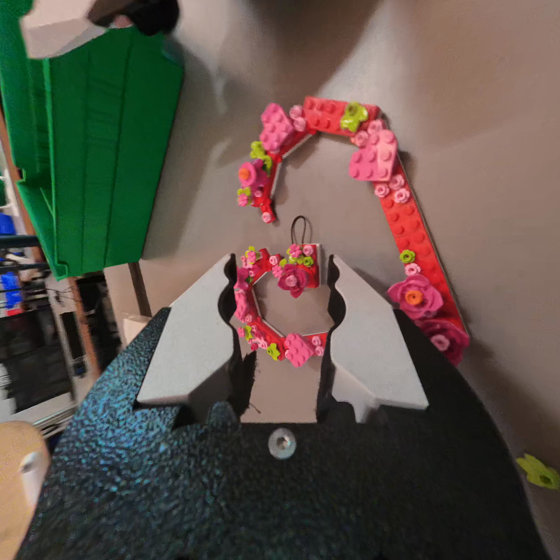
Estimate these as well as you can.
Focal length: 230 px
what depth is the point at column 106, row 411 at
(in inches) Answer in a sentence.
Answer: The camera is 2.3 inches from the point at column 106, row 411.
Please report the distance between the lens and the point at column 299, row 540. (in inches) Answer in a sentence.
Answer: The depth is 1.5 inches.
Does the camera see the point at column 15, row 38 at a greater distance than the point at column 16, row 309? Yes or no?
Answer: no
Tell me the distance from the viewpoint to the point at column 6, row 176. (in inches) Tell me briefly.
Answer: Close to 47.8 inches.
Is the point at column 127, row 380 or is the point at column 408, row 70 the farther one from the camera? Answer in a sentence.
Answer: The point at column 408, row 70 is the more distant one.
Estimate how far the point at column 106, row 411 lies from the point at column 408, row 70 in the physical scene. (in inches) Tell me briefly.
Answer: Roughly 7.5 inches in a straight line.
